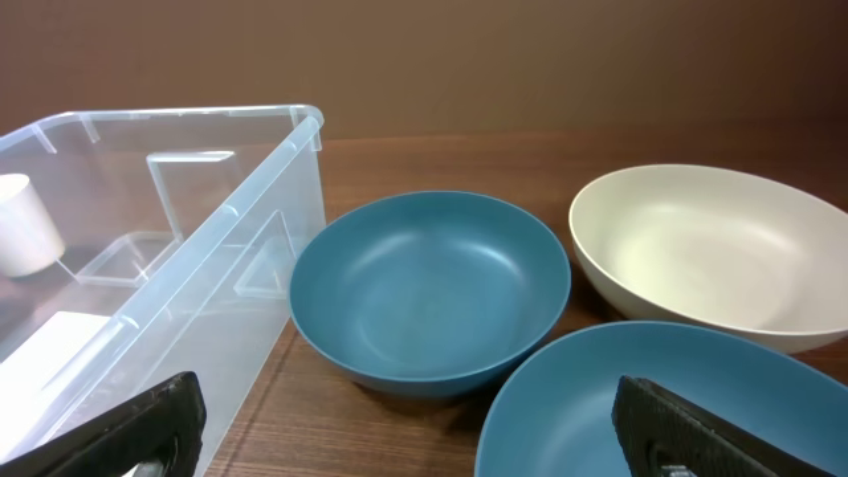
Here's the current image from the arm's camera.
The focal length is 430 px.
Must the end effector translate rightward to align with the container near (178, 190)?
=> no
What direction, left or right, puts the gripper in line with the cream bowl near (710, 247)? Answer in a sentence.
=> The lateral correction needed for the cream bowl near (710, 247) is to the right.
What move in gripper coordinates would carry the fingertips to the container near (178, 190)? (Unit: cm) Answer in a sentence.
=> The hand-frame displacement from the fingertips to the container near (178, 190) is 23.3 cm to the left, 5.8 cm down and 31.6 cm forward.
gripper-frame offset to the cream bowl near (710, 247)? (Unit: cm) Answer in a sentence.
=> In the end effector's own frame, reaching the cream bowl near (710, 247) takes a move of 25.0 cm to the right, 9.0 cm down and 26.2 cm forward.
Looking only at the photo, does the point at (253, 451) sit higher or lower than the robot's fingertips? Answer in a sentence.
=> The point at (253, 451) is lower in the photo.
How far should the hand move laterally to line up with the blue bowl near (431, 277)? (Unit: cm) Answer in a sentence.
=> The side-to-side move that centers the gripper on the blue bowl near (431, 277) is 0.8 cm to the right.
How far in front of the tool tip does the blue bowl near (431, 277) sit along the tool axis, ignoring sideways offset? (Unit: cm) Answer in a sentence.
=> The approach depth from the fingertips to the blue bowl near (431, 277) is about 25.0 cm.
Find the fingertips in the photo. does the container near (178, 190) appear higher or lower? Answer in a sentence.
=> In the photo, the container near (178, 190) appears higher than the fingertips.
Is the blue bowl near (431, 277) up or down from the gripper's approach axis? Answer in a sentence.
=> In the gripper frame, pointing straight at the blue bowl near (431, 277) requires the gripper to move down.
